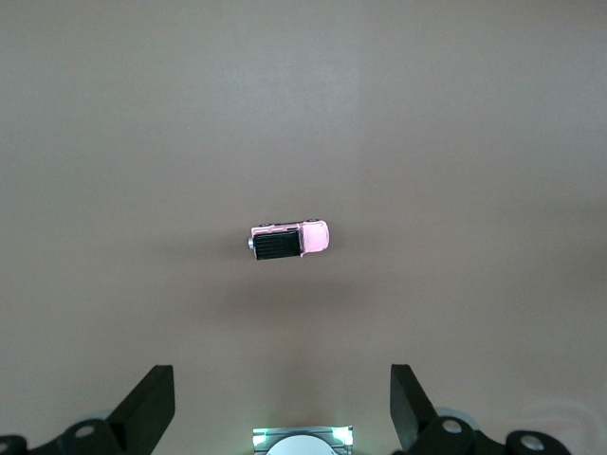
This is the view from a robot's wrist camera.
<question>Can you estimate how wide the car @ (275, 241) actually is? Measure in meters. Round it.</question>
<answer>About 0.05m.</answer>
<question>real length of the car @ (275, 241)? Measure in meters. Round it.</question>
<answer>About 0.13m.</answer>
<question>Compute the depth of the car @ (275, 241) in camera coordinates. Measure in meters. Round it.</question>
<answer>About 0.58m.</answer>
